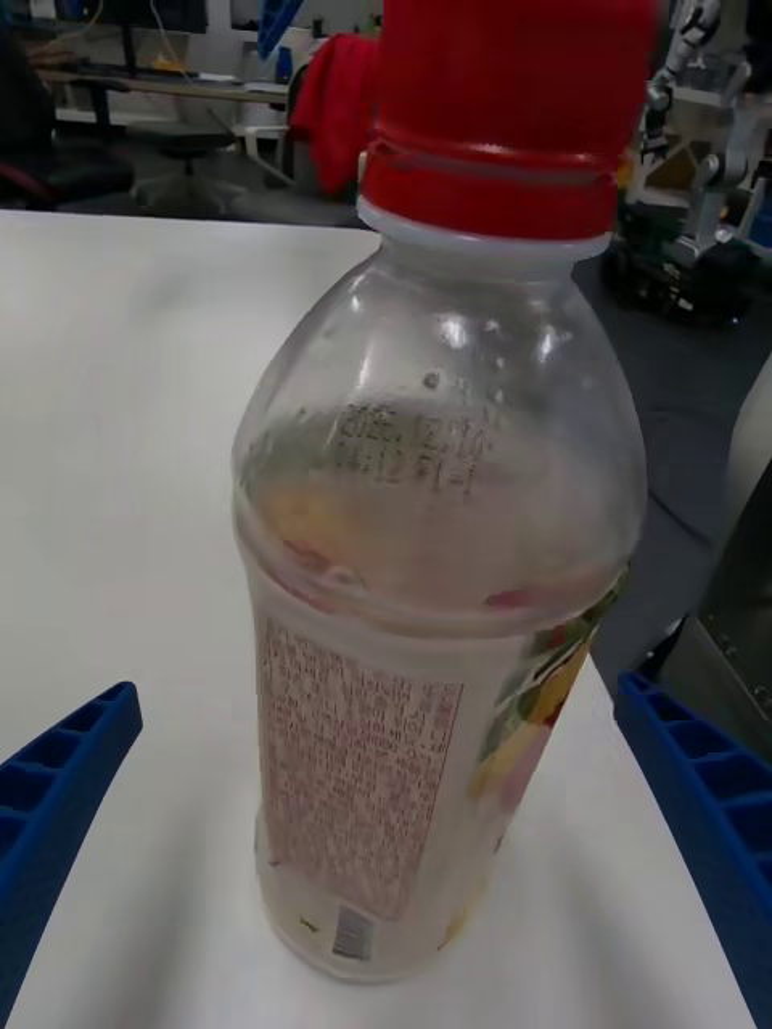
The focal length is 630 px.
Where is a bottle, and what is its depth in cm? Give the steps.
Location: (435, 645)
Endpoints: (233, 488), (645, 493)
Size in pixels = √((645 − 233)² + (493 − 488)²) = 412 px
Real size ≈ 6.1 cm
Distance from the camera = focal length × real size / size in pixels = 630 × 6.1 / 412 = 9.3 cm
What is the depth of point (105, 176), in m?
2.28
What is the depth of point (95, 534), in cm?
30.0
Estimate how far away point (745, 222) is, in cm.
330.2
